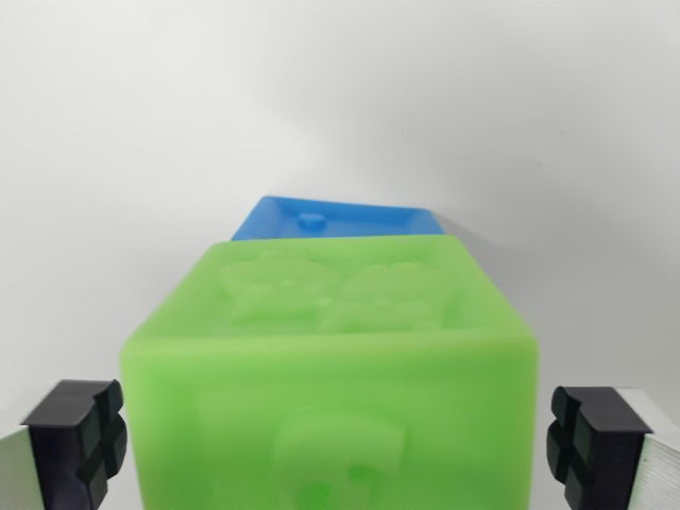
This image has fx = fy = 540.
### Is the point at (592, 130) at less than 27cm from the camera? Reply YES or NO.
YES

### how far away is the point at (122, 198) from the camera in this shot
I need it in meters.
approximately 0.166m

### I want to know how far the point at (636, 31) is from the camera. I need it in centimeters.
approximately 15.3cm

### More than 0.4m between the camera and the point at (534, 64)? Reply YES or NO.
NO

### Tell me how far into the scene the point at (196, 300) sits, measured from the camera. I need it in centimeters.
approximately 8.3cm

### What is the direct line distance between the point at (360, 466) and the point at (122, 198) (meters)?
approximately 0.125m

